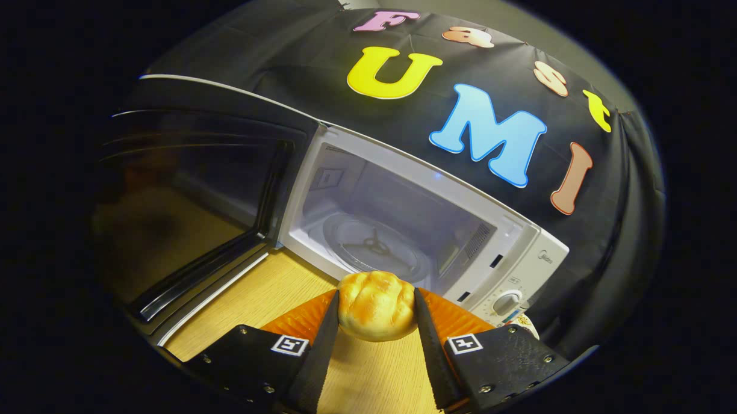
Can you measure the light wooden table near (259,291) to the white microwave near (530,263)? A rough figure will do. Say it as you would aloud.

Three hundred fifty-five millimetres

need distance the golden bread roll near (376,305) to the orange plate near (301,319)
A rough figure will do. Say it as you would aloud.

Fifty millimetres

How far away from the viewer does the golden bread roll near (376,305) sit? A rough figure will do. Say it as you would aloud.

One hundred thirteen millimetres

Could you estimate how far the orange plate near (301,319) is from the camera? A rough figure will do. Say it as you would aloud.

Eighty-eight millimetres

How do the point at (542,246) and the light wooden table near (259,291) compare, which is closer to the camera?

The point at (542,246)

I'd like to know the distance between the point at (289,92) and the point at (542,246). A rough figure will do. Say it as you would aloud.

Nine hundred nineteen millimetres

